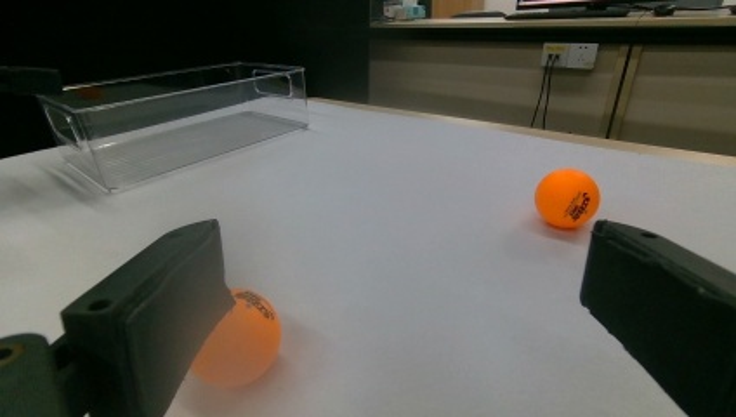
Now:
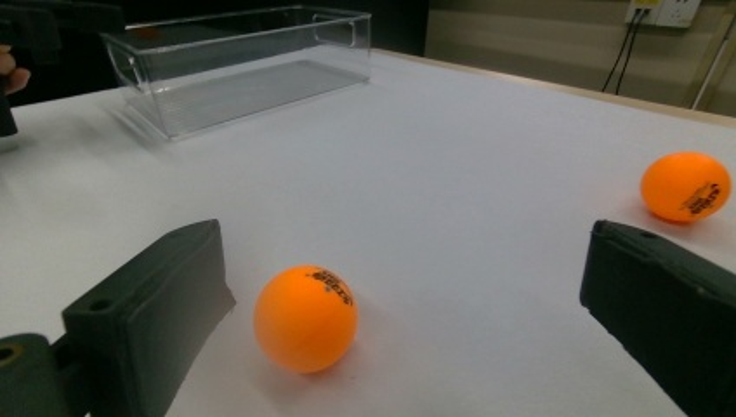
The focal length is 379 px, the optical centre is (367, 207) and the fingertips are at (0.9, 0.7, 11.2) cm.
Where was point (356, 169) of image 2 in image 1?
[291, 205]
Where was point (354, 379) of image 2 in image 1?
[282, 390]
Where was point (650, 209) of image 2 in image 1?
[544, 219]
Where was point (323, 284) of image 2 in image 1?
[245, 302]
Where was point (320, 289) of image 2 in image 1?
[242, 307]
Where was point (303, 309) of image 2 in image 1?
[225, 326]
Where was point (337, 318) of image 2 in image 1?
[259, 332]
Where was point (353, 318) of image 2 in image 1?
[275, 332]
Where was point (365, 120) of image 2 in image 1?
[303, 162]
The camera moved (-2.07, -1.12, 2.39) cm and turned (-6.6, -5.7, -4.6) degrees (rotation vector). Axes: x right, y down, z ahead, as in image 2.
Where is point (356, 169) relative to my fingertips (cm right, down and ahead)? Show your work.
Same point in image 1: (291, 205)
Lens distortion: small
Corrected for the turn = (291, 205) rotated by (6.6, 5.7, 4.6) degrees = (331, 157)
Shift in x = 331 − 356 = -25 px
Pixels from centre = 331 − 367 = -36 px
Depth = (focal length × move right − pixels from centre × move ahead) / shift = (379 × (-2.07) − (-36) × 2.39) / (-25) = (-784.53 − (-86.04)) / (-25) = -698.49 / (-25) = 27.9 cm
Right of the camera = (x − centre x) × depth / focal length = (356 − 367) × 27.9 / 379 = -0.8 cm
Down from the camera = (y − centre y) × depth / focal length = (169 − 207) × 27.9 / 379 = -2.8 cm
From the fingertips = (right, down, depth) − fingertips = (-0.8, -2.8, 27.9) − (0.9, 0.7, 11.2) = (-1.7, -3.5, 16.7) cm
Between the fingers? no
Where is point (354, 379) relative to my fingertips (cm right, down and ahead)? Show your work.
Same point in image 1: (282, 390)
Lens distortion: small
Corrected for the turn = (282, 390) rotated by (6.6, 5.7, 4.6) degrees = (312, 331)
Shift in y = 331 − 379 = -48 px
Pixels from centre = 331 − 207 = 124 px
Depth = (focal length × move down − pixels from centre × move ahead) / shift = (379 × (-1.12) − 124 × 2.39) / (-48) = (-424.48 − 296.36) / (-48) = -720.84 / (-48) = 15.0 cm
Right of the camera = (x − centre x) × depth / focal length = (354 − 367) × 15.0 / 379 = -0.5 cm
Down from the camera = (y − centre y) × depth / focal length = (379 − 207) × 15.0 / 379 = 6.8 cm
From the fingertips = (right, down, depth) − fingertips = (-0.5, 6.8, 15.0) − (0.9, 0.7, 11.2) = (-1.4, 6.1, 3.8) cm
Between the fingers? no
